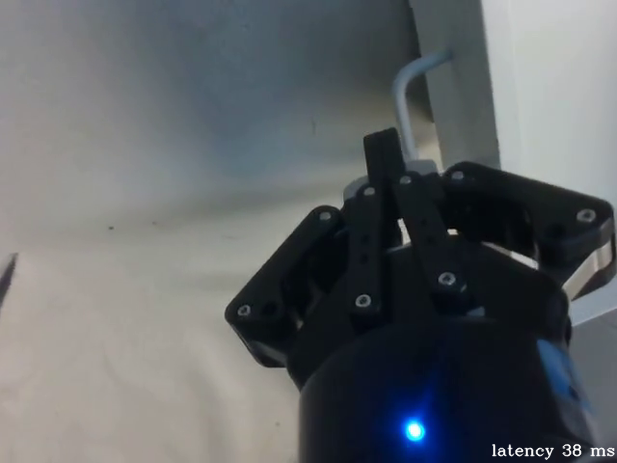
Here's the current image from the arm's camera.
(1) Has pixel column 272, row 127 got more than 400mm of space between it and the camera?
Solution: yes
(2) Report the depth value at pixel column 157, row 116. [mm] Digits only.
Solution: 452
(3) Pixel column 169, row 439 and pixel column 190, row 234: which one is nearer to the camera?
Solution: pixel column 190, row 234
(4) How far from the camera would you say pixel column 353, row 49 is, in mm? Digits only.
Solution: 512
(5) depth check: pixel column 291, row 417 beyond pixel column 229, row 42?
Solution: yes
